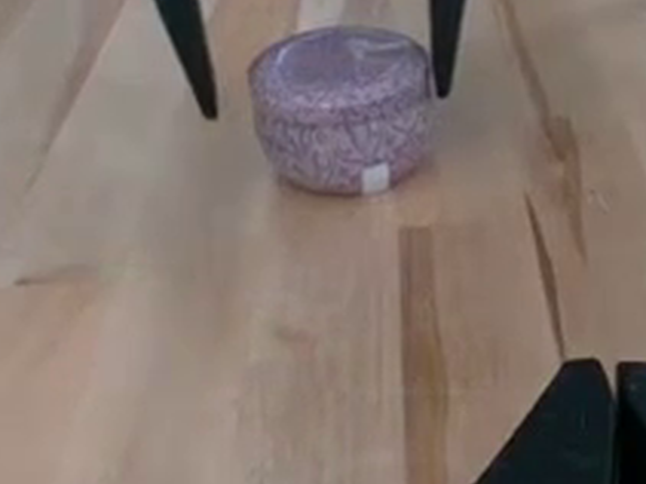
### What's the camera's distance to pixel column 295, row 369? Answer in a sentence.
Its depth is about 286mm.

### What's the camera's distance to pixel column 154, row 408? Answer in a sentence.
Its depth is about 282mm.

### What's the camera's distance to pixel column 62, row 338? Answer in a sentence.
Its depth is about 312mm.

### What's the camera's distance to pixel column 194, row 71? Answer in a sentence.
Its depth is about 347mm.

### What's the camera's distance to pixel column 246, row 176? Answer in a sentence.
Its depth is about 373mm.

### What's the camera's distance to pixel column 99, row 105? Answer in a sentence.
Its depth is about 433mm.

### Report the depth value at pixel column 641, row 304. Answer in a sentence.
The depth is 284mm.

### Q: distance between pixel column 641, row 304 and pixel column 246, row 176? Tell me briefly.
Roughly 154mm.

